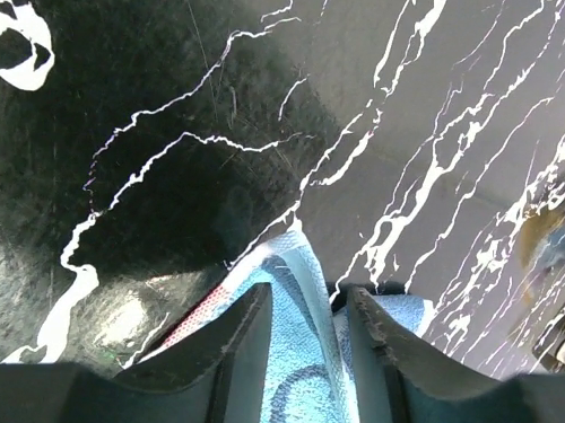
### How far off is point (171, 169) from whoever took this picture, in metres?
roughly 0.131 metres

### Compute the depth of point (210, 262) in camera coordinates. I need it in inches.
roughly 6.0 inches

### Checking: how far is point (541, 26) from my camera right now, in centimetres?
roughly 20.1 centimetres

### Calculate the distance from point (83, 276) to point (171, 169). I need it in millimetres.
roughly 40 millimetres

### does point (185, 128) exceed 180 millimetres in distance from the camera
no

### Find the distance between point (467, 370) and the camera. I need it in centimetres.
roughly 7.3 centimetres

